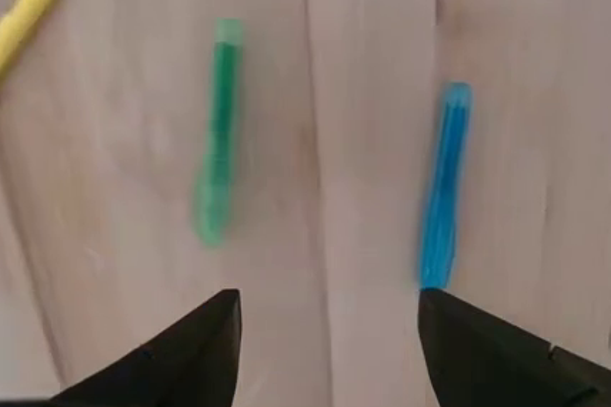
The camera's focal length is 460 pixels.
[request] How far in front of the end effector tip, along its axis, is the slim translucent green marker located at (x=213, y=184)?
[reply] approx. 9.1cm
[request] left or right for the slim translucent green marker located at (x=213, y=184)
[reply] left
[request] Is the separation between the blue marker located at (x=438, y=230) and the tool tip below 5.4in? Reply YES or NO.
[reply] YES
